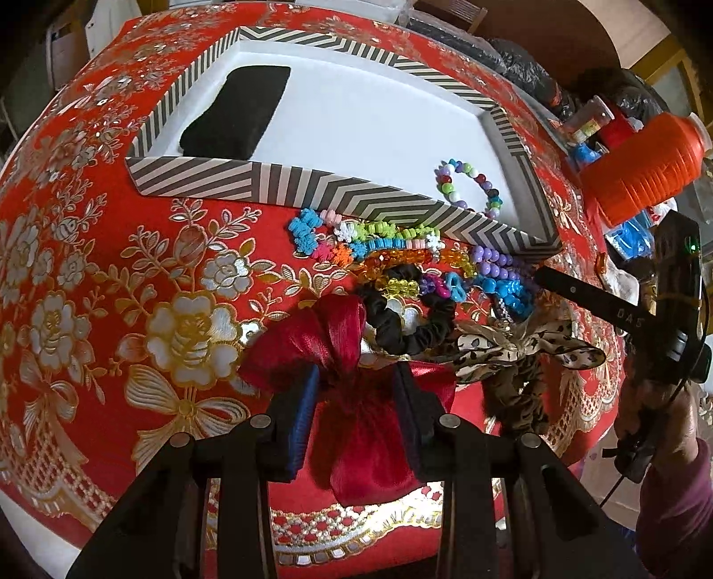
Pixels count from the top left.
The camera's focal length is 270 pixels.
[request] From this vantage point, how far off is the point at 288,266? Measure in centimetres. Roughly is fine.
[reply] about 15 cm
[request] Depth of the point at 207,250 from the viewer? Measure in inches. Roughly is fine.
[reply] about 5 in
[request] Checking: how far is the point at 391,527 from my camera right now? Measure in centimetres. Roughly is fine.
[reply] about 12 cm
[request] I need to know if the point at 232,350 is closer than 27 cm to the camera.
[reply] yes
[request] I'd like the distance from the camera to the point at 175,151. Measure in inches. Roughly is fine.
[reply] about 5 in
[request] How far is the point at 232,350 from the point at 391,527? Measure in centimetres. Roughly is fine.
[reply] about 14 cm
